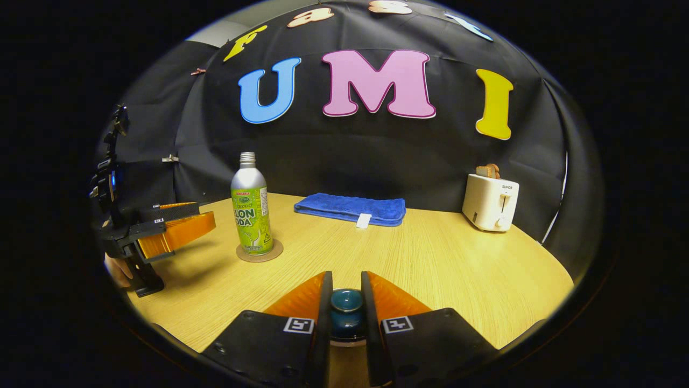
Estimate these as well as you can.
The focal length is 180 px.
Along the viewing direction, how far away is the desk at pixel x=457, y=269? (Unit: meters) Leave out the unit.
0.246
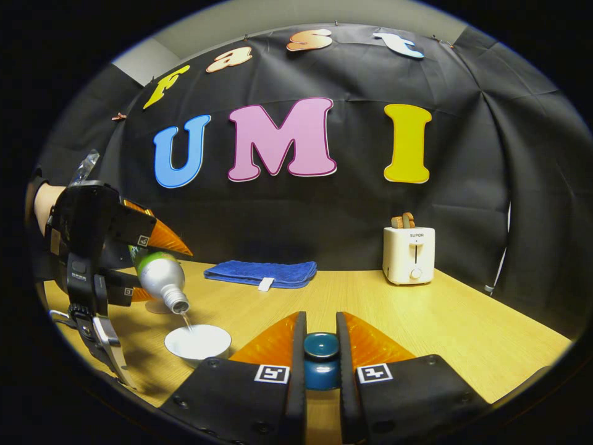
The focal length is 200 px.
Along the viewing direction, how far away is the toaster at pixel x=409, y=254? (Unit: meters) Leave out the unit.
0.454
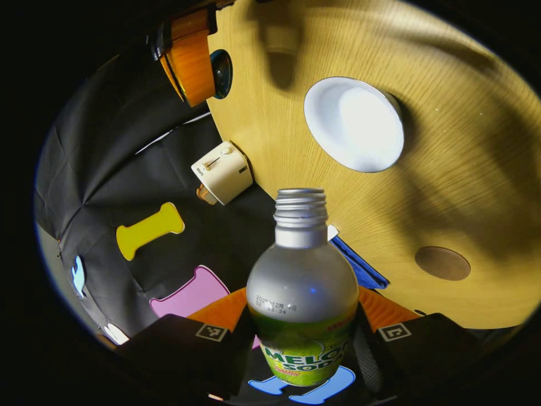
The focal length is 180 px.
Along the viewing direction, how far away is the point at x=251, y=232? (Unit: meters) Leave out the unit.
0.559
